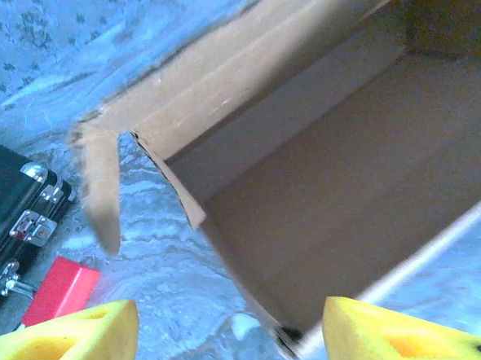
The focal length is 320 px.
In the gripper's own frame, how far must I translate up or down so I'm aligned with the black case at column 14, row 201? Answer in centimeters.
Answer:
The gripper should go 5.0 centimeters down.
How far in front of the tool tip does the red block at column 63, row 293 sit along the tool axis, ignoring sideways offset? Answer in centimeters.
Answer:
It's 13.1 centimeters.
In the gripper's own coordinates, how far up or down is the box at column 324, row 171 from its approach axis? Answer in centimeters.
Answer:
The gripper should go 2.6 centimeters down.
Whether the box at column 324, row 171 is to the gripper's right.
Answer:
Yep
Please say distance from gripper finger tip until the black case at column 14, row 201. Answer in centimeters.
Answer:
Close to 25.6 centimeters.
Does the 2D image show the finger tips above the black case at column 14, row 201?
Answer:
Nope.
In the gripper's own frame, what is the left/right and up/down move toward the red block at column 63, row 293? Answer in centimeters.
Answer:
Move 13.6 centimeters left and 11.4 centimeters down.
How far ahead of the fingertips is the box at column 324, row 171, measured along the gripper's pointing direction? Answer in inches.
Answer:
7.3 inches in the pointing direction.
